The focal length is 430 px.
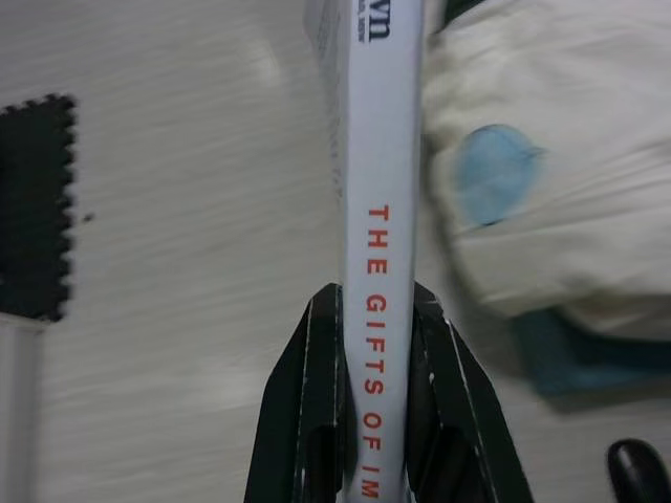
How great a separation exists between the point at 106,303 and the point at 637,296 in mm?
870

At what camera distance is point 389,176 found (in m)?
0.070

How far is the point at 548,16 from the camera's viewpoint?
1.192 feet

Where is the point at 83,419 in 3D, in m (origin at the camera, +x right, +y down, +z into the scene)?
(-0.487, 0.319, 0.795)

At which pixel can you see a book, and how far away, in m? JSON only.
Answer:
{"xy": [377, 156], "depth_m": 0.070}

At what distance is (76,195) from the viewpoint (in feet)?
3.141

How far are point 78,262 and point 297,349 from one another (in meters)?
0.975

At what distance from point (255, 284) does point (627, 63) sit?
653 mm

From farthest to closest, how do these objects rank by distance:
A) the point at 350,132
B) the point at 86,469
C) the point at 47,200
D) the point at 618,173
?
the point at 47,200 → the point at 86,469 → the point at 618,173 → the point at 350,132

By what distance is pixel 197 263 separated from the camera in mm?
847

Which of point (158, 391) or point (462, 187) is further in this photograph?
point (158, 391)

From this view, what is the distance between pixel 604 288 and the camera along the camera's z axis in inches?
11.93

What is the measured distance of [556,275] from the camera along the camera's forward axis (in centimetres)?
32.8

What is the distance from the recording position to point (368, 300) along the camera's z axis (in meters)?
0.074

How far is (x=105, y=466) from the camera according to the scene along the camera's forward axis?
0.772 metres

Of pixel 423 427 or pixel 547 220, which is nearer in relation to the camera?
pixel 423 427

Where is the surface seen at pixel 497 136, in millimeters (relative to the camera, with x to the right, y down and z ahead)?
(131, -96, 371)

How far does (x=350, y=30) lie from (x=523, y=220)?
1.043 ft
